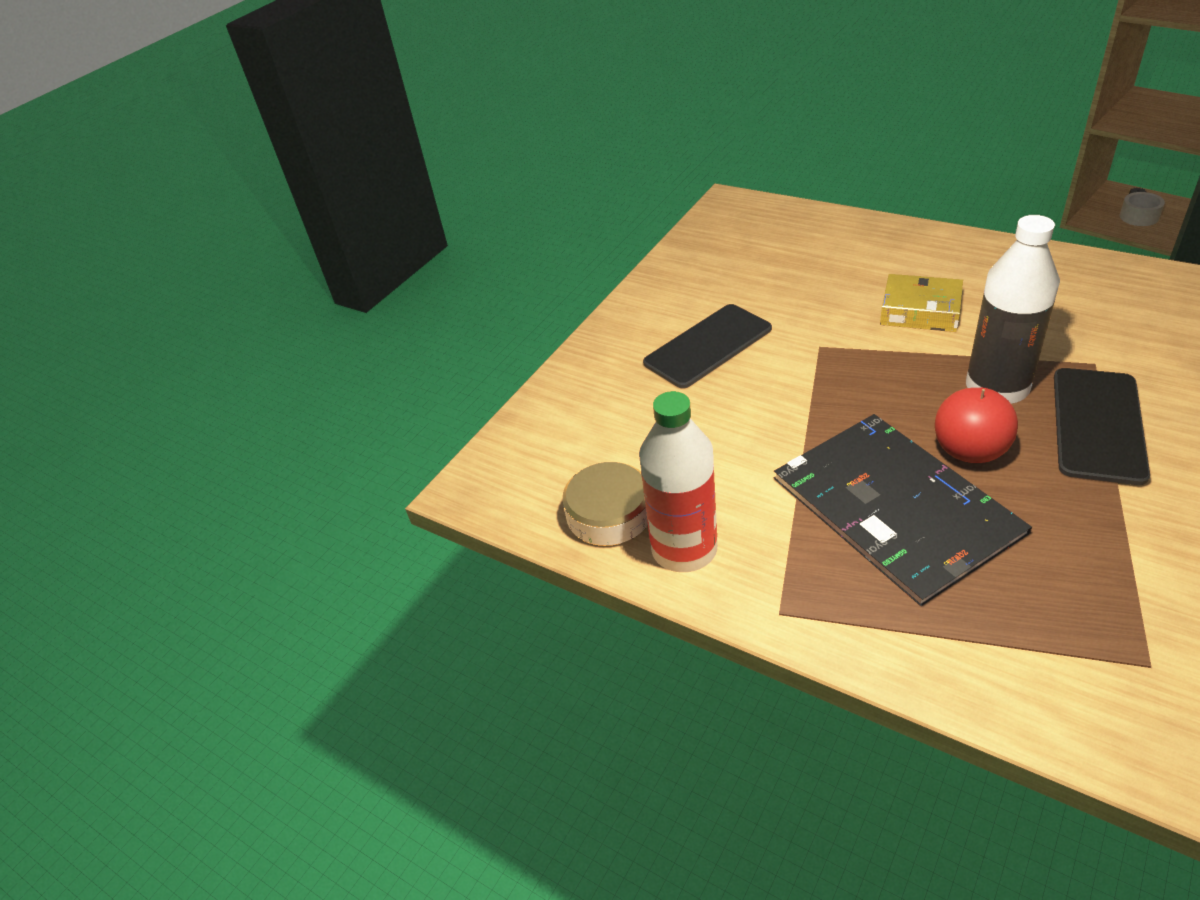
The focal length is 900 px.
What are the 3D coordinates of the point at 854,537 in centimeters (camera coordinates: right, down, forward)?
(22.8, 7.8, 80.4)

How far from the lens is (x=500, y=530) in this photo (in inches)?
34.66

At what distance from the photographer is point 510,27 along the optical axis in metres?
4.173

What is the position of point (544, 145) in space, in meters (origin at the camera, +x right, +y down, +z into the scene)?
(-0.200, -1.095, 3.226)

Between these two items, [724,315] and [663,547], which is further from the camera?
[724,315]

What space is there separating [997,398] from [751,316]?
32.2 cm

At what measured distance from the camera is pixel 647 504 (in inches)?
30.70

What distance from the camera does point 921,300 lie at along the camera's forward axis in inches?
40.12

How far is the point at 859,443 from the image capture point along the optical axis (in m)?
0.888

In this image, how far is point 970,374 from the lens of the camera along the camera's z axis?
0.928m

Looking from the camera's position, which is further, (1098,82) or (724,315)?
(1098,82)

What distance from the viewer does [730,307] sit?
1.086 m

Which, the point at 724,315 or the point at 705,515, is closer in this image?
the point at 705,515

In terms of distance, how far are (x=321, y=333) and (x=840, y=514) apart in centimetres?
201.7

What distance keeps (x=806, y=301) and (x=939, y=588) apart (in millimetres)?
448

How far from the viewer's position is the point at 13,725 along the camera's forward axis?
5.576 ft

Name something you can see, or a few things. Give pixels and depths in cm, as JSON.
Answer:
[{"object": "can", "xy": [606, 503], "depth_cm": 84.1}, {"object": "bottle", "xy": [679, 487], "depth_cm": 73.8}]

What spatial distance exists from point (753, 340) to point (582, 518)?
13.40 inches
